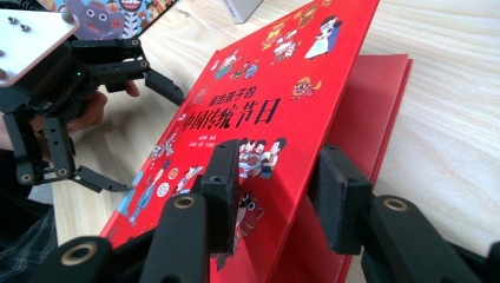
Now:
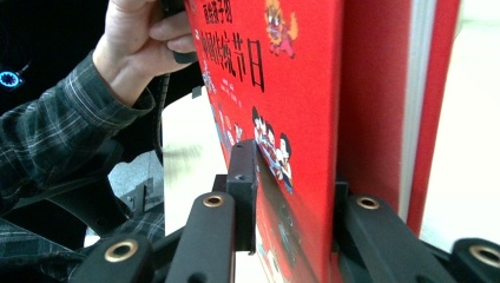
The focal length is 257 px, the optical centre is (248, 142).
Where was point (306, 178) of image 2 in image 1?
moved
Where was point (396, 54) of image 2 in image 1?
moved
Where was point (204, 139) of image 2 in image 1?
hidden
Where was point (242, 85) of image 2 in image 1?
moved
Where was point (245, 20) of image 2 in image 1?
moved
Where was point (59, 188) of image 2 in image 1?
out of view
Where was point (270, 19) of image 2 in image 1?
moved
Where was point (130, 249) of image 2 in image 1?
on the gripper
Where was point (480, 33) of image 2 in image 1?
out of view
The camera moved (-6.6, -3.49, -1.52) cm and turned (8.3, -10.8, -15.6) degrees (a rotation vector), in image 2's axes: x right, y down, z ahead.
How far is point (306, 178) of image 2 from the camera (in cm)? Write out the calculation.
Same point in image 1: it moved, so can't triangulate
Depth by eye ≈ 7.0 cm
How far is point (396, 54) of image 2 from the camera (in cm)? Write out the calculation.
Same point in image 1: it moved, so can't triangulate
Depth by eye ≈ 6.0 cm
